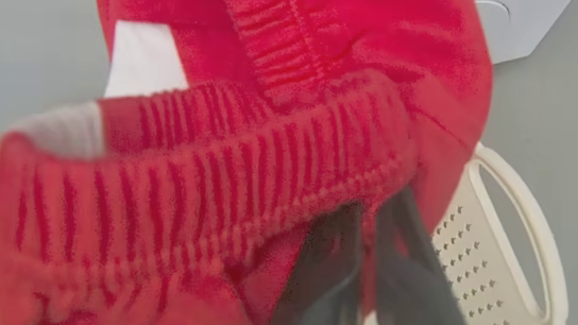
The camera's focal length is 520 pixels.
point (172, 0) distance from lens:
162 mm
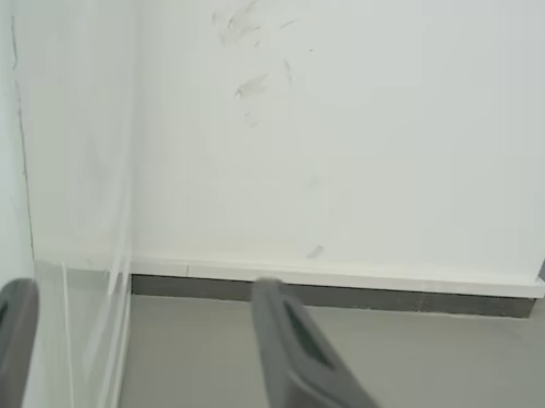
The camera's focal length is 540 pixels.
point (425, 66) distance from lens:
850 mm
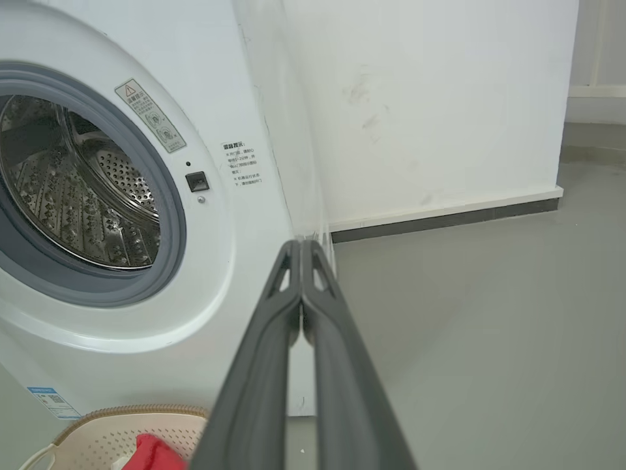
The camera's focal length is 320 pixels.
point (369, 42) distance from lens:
804 mm
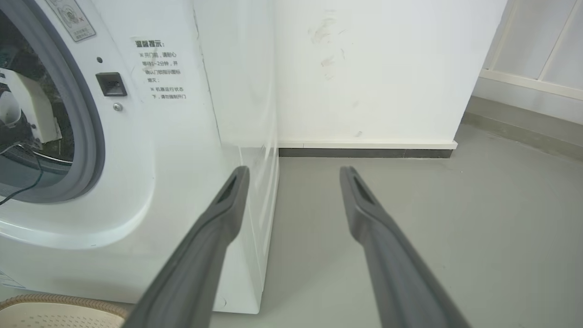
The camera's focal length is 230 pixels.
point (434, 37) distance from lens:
686 mm
